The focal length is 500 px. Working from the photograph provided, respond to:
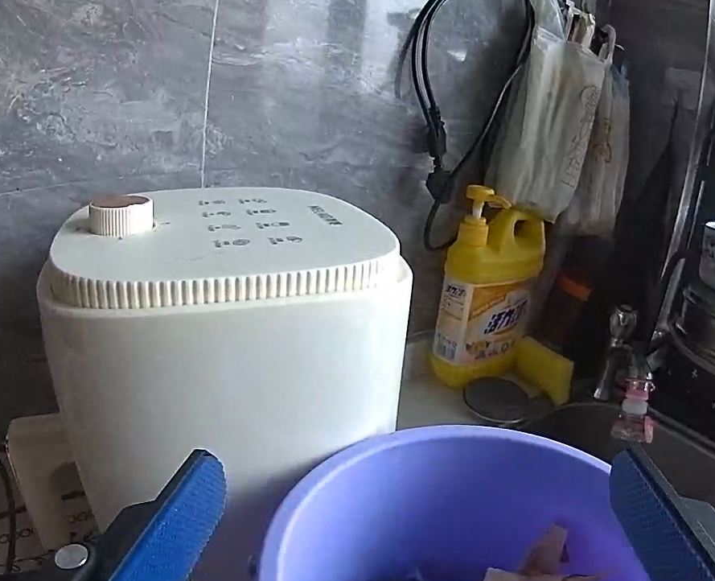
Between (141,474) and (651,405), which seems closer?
(141,474)

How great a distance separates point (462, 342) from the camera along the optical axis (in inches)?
22.27

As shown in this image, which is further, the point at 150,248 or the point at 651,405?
the point at 651,405

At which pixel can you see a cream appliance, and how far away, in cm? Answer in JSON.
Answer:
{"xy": [223, 316], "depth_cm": 19.0}

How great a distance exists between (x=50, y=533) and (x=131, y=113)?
0.325 metres

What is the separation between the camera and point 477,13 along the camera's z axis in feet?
1.621

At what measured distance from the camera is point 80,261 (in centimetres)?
19.9

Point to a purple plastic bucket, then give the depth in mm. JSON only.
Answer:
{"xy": [456, 493], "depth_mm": 261}

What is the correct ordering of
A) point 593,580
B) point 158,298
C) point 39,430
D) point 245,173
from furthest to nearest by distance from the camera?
point 245,173 → point 39,430 → point 593,580 → point 158,298

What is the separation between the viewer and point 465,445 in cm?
25.5

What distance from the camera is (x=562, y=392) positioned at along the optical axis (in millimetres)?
573

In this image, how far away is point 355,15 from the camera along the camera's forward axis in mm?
420

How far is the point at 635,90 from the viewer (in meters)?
0.604

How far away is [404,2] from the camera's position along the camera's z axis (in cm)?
44.1

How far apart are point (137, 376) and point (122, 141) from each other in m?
0.239

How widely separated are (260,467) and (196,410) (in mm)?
45

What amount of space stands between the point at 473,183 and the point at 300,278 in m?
0.417

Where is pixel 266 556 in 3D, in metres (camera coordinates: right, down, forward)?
(-0.038, 0.102, 0.171)

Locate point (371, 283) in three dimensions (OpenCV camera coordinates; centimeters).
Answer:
(0.6, -0.3, 22.9)
